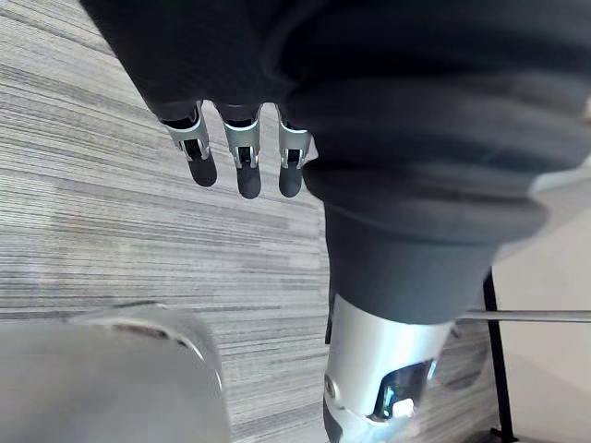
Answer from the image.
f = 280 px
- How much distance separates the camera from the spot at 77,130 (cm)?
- Approx. 48.2 cm
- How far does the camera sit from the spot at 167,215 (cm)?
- Approx. 54.7 cm
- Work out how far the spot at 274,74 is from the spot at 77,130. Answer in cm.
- Approx. 58.6 cm
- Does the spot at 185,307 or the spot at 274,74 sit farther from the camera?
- The spot at 185,307
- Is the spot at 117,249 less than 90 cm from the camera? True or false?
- True
